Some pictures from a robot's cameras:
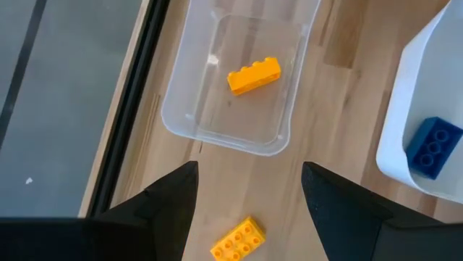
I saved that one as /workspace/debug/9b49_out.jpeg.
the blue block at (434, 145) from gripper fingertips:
0.27m
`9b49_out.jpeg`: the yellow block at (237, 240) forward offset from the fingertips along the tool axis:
0.13m
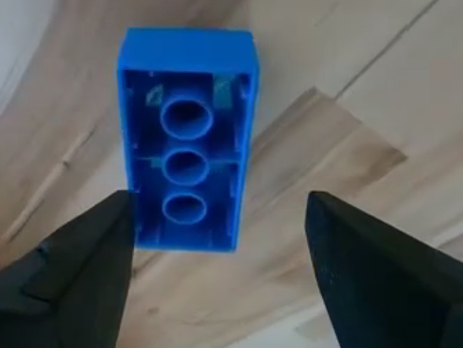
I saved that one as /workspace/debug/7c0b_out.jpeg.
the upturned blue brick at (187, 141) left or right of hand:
left
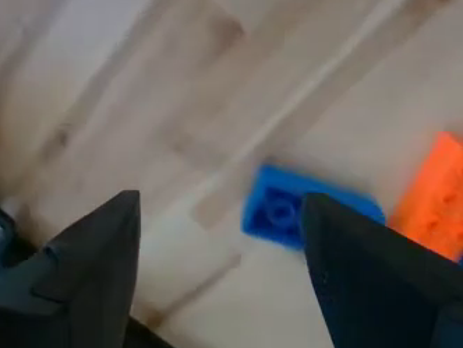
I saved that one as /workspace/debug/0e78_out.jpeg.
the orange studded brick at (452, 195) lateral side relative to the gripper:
right
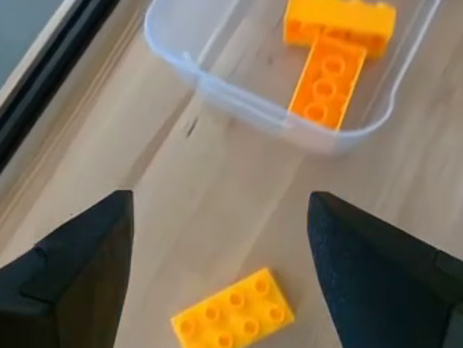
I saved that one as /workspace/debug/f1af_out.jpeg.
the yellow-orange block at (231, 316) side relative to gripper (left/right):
right
